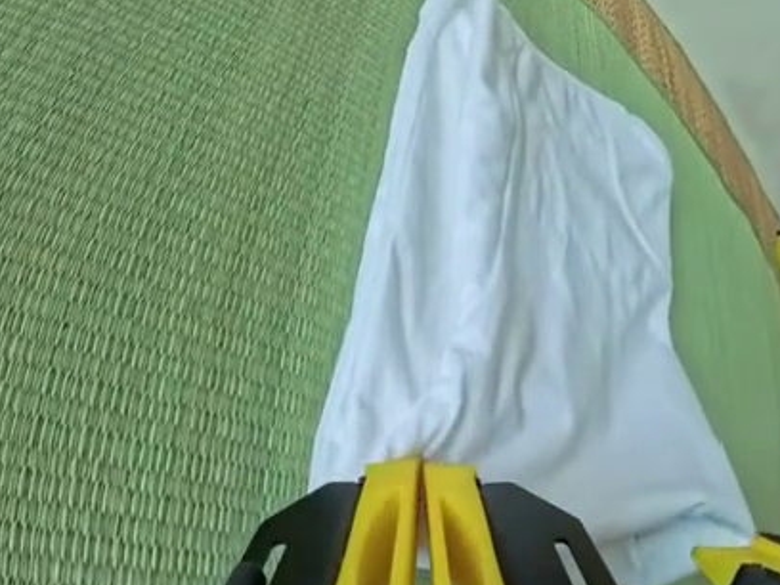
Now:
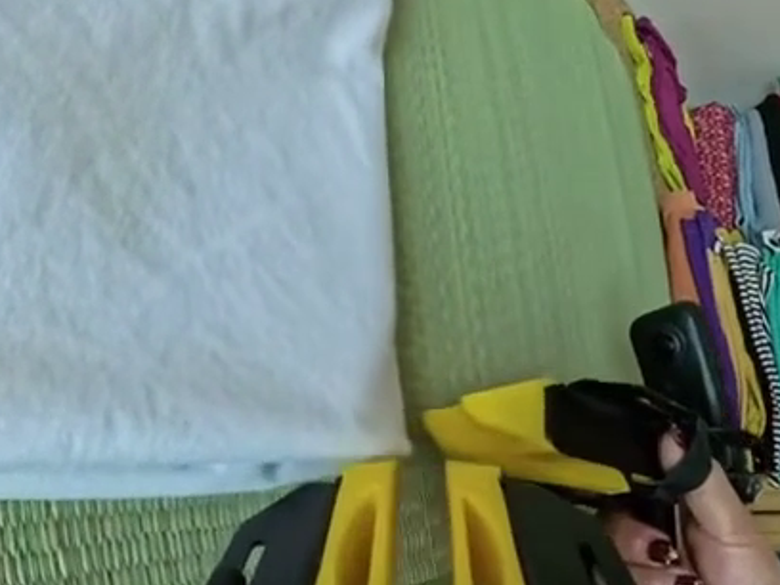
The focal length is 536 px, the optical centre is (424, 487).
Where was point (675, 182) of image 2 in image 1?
out of view
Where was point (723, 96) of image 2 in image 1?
out of view
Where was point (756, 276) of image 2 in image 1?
out of view
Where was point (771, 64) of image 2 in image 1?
out of view
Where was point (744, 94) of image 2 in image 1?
out of view
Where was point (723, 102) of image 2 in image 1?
out of view
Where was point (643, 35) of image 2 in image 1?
out of view
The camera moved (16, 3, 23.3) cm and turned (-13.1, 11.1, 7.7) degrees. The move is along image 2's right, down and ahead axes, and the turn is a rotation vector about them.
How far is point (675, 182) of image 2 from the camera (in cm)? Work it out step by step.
In image 1: out of view, so can't triangulate
Depth by eye ≈ 105.2 cm
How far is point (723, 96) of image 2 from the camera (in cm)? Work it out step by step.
In image 1: out of view, so can't triangulate
Depth by eye ≈ 134.7 cm
